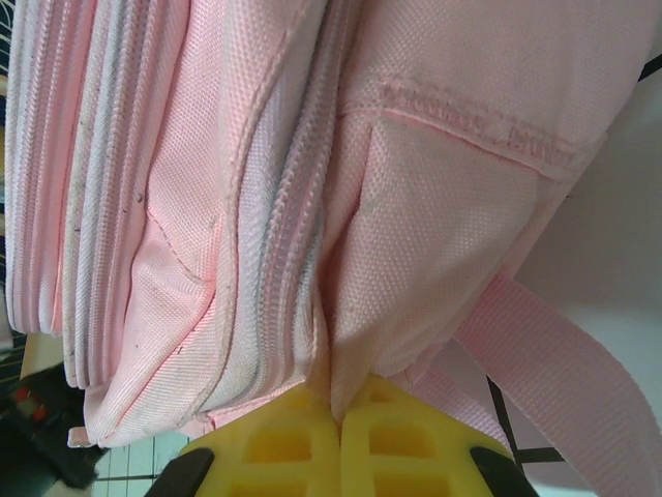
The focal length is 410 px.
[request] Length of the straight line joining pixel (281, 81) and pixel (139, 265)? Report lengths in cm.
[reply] 7.3 cm
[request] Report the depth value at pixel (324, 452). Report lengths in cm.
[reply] 6.2 cm
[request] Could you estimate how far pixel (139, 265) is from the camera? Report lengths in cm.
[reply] 11.3 cm
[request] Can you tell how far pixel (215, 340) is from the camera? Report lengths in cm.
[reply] 9.3 cm
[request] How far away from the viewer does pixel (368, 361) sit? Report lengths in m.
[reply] 0.079 m
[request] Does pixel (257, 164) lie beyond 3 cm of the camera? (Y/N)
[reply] Y
